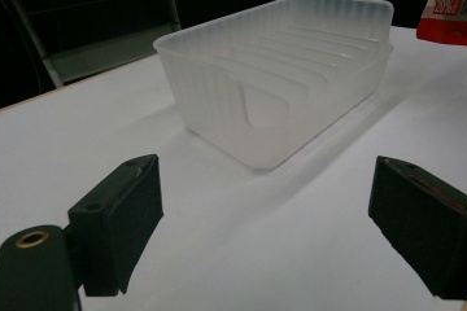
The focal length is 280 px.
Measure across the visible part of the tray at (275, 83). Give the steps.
Real span ≈ 24.1 cm
Edge pixels: (180, 114), (390, 48)
Span in pixels = √((390 - 180)² + (114 - 48)²) = 220 px
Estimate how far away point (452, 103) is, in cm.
31.3
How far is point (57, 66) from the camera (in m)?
1.49
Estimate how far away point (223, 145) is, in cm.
26.3
